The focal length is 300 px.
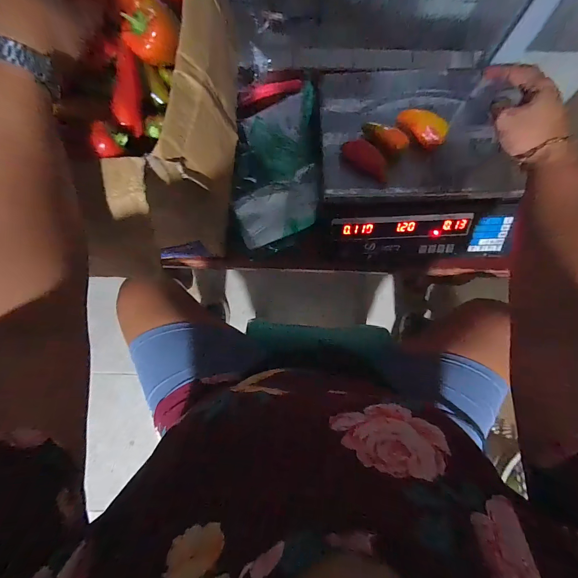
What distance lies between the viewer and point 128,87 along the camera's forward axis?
0.304 meters

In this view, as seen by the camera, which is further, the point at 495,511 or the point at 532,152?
the point at 532,152

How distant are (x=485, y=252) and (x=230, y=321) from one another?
2.390 ft

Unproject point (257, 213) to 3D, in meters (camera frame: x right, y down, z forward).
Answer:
(-0.059, -0.143, 0.567)

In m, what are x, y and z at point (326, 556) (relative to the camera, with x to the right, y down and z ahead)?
(0.020, 0.141, 0.157)

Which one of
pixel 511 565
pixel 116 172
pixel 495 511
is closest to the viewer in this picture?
pixel 511 565

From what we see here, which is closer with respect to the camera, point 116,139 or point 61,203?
point 61,203

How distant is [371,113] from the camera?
0.489 metres

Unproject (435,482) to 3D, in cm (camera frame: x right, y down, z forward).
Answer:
(9.2, 12.1, 18.8)

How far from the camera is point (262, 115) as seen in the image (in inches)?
24.48

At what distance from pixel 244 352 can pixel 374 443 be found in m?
0.331

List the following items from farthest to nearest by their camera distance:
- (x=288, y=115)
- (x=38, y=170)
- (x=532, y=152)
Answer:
1. (x=288, y=115)
2. (x=532, y=152)
3. (x=38, y=170)

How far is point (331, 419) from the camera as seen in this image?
0.783ft

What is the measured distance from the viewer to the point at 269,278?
37.48 inches

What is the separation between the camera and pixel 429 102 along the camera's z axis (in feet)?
1.602

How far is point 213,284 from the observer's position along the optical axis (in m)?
0.979

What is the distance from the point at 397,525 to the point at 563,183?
1.099ft

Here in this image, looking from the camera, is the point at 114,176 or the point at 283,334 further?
the point at 283,334

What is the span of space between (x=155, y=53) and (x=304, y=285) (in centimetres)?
72.3

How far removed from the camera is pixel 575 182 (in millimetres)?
285

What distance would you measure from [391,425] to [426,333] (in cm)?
74.1

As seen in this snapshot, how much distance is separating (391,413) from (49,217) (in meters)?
0.305

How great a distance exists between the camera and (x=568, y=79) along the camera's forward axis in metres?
0.561
